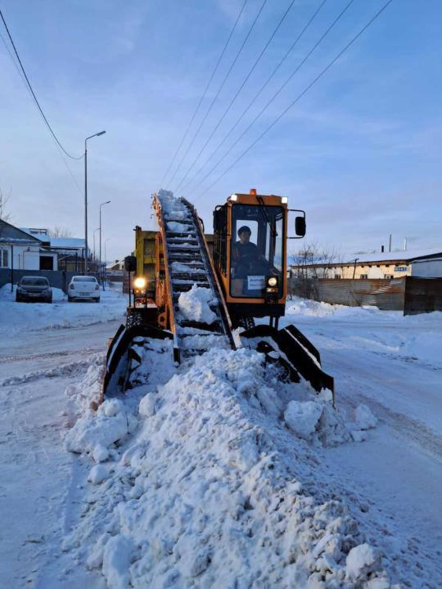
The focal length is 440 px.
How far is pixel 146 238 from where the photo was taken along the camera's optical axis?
10.1 meters

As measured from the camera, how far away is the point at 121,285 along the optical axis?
64.6 meters

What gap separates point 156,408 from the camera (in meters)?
4.71

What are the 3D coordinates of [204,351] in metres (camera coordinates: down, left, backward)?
(0.79, 0.23, -6.08)

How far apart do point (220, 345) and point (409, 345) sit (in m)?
8.33

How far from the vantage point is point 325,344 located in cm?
1232

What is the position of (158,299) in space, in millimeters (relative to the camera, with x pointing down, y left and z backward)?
(90, 1227, -8602)

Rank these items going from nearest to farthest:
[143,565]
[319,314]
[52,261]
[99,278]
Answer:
[143,565]
[319,314]
[52,261]
[99,278]

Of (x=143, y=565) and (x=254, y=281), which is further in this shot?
(x=254, y=281)

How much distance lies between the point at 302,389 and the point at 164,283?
3362 mm

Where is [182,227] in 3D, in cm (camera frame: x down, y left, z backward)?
(-131, 76, -852)

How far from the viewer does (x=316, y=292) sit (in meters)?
27.8

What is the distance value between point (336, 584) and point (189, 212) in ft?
25.3

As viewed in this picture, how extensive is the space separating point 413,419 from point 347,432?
1.44 metres

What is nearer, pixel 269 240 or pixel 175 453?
pixel 175 453

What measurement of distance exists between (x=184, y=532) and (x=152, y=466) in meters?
1.02

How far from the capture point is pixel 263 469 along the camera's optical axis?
3094 millimetres

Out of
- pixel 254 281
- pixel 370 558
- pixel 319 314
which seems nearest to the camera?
pixel 370 558

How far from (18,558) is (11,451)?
1.75 meters

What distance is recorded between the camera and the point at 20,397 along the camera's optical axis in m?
6.27

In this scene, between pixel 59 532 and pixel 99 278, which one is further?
pixel 99 278

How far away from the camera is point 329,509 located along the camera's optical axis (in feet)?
8.70

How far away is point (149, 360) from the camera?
5.82m
